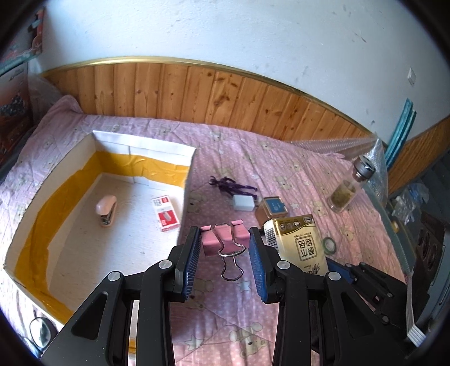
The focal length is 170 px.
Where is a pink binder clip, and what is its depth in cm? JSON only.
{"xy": [224, 239], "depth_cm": 11.8}
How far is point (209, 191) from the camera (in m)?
0.394
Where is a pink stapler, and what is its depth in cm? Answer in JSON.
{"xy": [106, 209], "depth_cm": 25.5}
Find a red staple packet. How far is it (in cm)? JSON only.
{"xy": [166, 213], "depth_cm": 30.8}
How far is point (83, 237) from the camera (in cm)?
23.4
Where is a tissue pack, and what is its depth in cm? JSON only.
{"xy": [302, 242], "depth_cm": 14.7}
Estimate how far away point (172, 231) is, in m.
0.301
